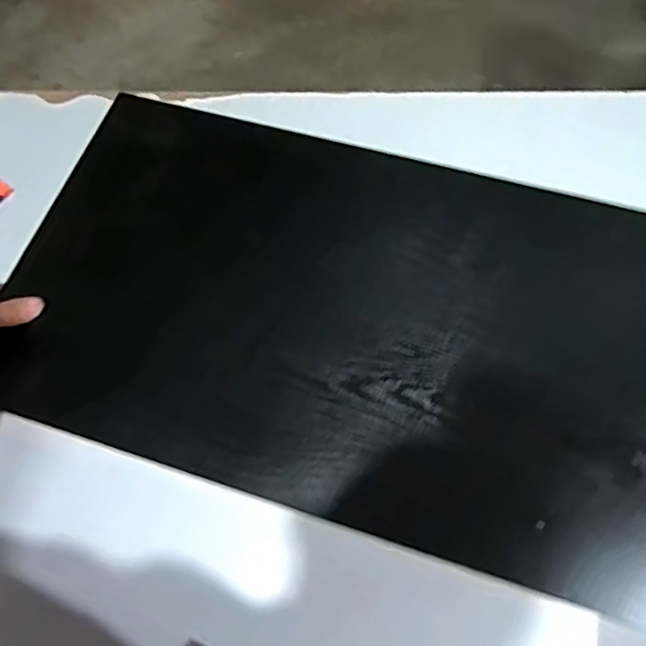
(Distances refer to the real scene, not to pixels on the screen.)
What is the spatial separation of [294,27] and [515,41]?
2.890ft

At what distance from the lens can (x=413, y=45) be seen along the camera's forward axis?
2127 mm

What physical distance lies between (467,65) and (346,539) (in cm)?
211.2

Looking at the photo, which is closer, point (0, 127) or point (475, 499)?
point (475, 499)

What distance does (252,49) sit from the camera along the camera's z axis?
2.18 meters

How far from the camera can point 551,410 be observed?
1.565 feet

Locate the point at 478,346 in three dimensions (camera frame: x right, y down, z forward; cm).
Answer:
(15.6, 2.4, 50.6)

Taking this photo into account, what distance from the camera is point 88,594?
0.55 m

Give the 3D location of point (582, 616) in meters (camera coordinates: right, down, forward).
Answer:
(0.243, 0.273, 0.451)

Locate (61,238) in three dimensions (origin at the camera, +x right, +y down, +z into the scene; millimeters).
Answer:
(-292, -93, 644)

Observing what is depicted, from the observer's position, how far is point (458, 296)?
52.6 centimetres

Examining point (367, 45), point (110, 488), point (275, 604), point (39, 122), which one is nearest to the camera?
point (275, 604)

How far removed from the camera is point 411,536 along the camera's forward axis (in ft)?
1.56

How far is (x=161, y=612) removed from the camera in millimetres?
526

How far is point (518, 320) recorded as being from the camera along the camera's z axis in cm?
51.1

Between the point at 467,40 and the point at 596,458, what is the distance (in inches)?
83.16

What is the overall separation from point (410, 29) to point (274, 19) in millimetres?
535

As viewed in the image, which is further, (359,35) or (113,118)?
(359,35)

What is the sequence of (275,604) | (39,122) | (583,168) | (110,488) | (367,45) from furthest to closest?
(367,45)
(39,122)
(583,168)
(110,488)
(275,604)

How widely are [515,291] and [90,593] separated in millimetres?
530

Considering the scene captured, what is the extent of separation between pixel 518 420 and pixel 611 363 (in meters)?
0.11

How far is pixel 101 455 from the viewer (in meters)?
0.58

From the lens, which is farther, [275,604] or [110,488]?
[110,488]
